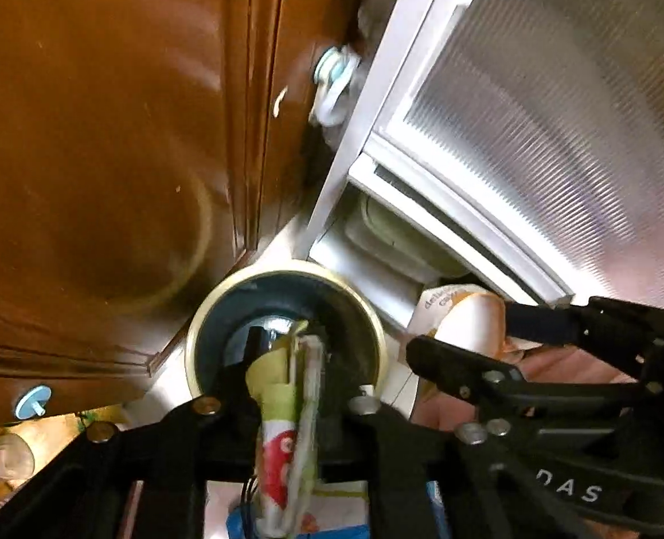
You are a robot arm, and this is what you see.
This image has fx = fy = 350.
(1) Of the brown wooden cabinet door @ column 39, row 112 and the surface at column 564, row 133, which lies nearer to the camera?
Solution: The brown wooden cabinet door @ column 39, row 112
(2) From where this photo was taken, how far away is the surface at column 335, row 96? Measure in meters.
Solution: 0.282 meters
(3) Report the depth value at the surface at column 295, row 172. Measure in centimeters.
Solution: 42.3 centimeters
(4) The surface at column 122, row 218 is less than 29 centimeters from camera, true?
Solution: Yep
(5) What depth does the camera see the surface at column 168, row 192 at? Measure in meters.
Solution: 0.208 meters
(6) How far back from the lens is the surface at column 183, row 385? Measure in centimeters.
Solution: 53.1 centimeters
